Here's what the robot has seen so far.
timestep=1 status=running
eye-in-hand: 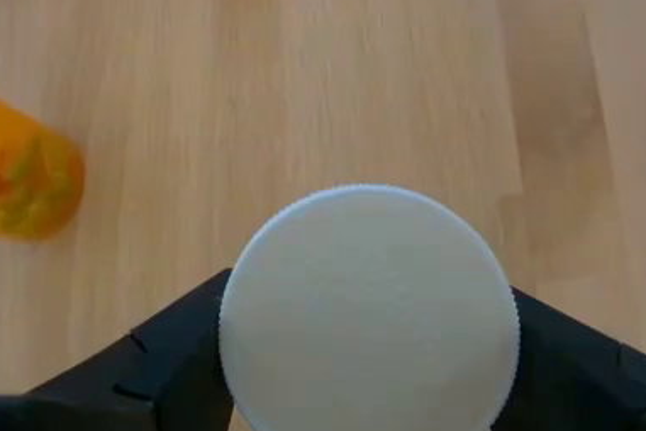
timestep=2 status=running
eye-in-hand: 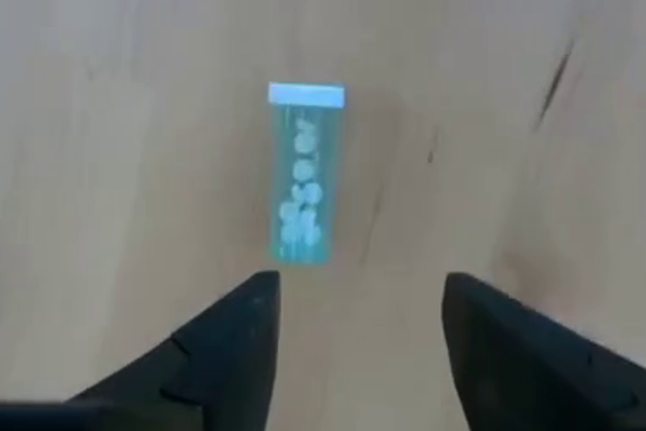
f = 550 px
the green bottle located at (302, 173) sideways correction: Left: 13 millimetres.
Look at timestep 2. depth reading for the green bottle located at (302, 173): 200 millimetres.
